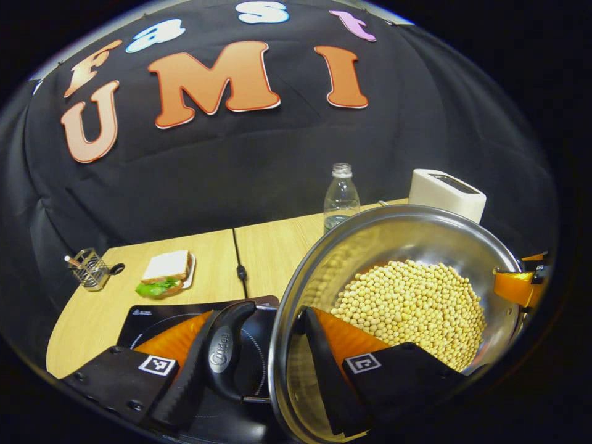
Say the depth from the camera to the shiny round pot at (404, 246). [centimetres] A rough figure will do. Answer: The camera is 22 cm from the shiny round pot at (404, 246).
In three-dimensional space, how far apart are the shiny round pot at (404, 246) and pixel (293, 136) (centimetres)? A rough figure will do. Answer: roughly 45 cm
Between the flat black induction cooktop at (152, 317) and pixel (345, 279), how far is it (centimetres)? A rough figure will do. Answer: approx 30 cm
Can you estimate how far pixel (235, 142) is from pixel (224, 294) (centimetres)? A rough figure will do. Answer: About 45 cm, straight-line.
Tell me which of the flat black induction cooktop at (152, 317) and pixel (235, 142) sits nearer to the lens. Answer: Pretty sure it's the flat black induction cooktop at (152, 317).
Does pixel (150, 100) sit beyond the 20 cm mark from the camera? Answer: yes
